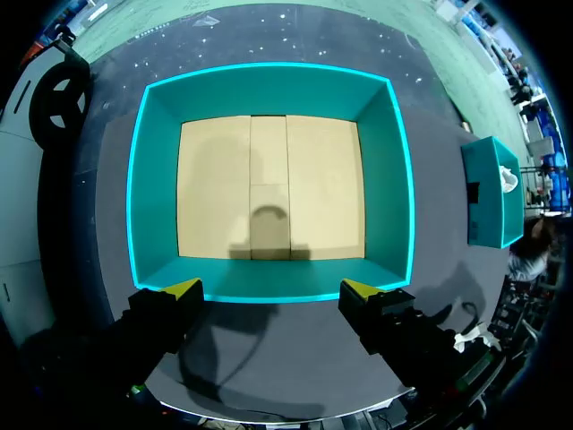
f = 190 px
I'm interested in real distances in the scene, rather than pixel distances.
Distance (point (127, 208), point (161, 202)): 83 millimeters
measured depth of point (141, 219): 211 millimeters
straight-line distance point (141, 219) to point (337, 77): 339 millimeters
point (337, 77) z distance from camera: 210 millimeters
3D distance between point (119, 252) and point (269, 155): 405 millimeters
